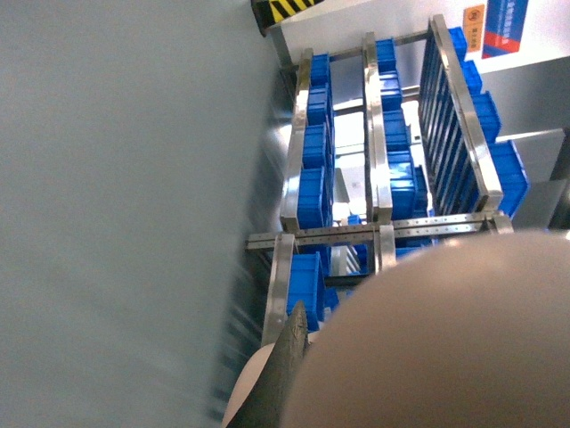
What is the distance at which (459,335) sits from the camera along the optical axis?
0.186ft

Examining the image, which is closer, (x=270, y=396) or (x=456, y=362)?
(x=456, y=362)

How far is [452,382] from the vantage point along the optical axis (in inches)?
2.11

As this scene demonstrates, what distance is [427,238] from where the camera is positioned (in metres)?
1.952

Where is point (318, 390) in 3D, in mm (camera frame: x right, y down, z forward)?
(4, 30, 65)

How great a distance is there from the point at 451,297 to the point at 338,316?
0.023m

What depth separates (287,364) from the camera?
0.286 ft

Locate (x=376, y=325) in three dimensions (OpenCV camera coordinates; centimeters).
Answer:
(1.5, 1.9, 6.5)

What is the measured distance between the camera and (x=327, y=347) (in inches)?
2.76

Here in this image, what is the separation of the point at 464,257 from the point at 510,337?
0.016 m

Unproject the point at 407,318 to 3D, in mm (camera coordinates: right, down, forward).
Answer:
(20, 17, 62)

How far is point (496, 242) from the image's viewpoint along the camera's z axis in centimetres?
6.7

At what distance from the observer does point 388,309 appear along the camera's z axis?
0.215ft

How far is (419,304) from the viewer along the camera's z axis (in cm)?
6.3

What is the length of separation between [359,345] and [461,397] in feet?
0.059

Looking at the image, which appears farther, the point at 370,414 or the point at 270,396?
the point at 270,396

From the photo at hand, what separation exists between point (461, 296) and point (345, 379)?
24 millimetres

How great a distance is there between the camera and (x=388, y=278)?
7.2cm
